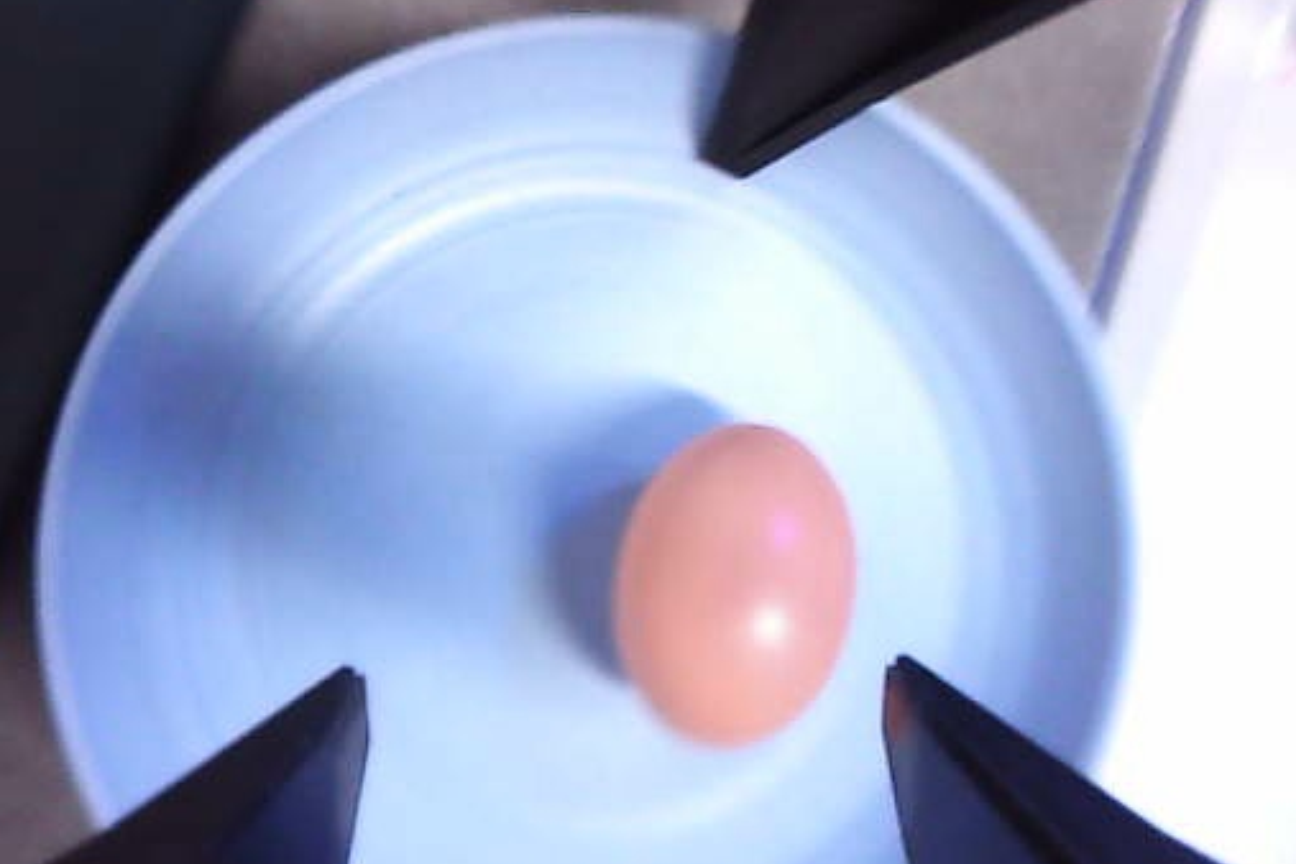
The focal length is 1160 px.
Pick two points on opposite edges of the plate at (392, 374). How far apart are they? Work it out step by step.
Real size: about 21.9 cm
Edges: (42, 522), (1126, 522)
Apparent size = 1126 - 42 = 1084 px
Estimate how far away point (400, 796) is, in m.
0.250
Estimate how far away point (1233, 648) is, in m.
0.292
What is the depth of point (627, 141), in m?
0.268
